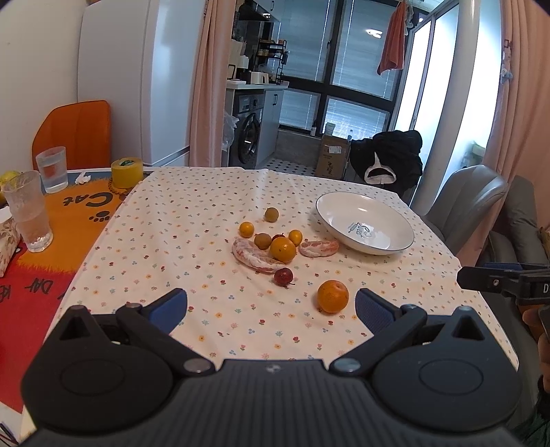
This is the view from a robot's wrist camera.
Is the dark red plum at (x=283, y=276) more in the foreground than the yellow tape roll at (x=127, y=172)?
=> Yes.
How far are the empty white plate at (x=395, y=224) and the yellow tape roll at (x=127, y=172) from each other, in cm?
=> 59.6
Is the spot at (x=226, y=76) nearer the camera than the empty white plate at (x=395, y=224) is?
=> No.
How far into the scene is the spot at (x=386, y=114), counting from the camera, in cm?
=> 247.1
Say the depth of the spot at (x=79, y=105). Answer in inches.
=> 32.0
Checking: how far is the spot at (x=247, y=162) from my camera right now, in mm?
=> 2137
